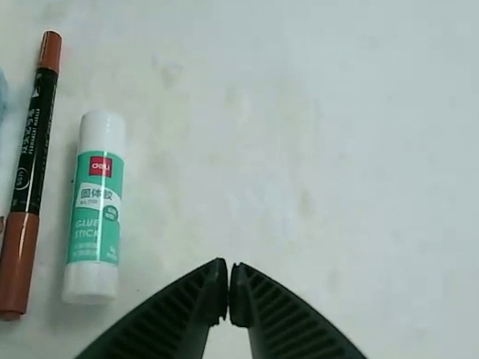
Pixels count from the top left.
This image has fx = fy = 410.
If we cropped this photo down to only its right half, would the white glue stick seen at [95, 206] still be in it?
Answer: no
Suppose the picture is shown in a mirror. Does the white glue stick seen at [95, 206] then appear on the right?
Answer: yes
